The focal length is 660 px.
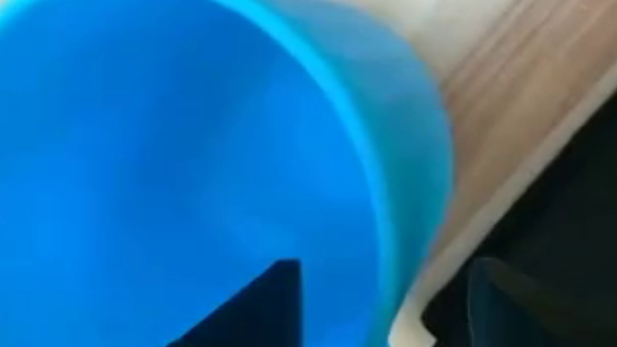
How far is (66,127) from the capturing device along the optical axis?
131 mm

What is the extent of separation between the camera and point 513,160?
17.0 cm

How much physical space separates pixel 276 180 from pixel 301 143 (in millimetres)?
13

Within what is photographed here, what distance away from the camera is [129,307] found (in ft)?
0.468

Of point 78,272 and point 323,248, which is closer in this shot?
point 78,272

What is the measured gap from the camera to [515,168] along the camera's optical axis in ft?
0.557

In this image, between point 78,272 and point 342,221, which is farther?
point 342,221

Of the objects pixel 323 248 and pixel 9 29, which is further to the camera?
pixel 323 248

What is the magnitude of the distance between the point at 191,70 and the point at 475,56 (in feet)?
0.234

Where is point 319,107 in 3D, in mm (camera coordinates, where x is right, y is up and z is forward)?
(3, 18, 178)

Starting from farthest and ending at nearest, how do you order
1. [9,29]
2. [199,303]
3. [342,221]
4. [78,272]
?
[342,221] → [199,303] → [78,272] → [9,29]

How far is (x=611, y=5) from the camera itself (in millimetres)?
155

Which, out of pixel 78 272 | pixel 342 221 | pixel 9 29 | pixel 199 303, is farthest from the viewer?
pixel 342 221

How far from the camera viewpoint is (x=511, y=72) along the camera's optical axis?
0.166m

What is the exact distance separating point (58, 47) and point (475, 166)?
0.106 m

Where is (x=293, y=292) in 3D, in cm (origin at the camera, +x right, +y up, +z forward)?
(-0.2, -1.7, 9.2)

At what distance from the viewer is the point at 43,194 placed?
0.131 m

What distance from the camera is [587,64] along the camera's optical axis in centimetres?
15.9

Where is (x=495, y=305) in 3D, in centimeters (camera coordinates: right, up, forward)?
(2.6, -1.8, 9.0)

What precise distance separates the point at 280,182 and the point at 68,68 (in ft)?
0.246

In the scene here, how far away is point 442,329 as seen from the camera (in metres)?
0.183
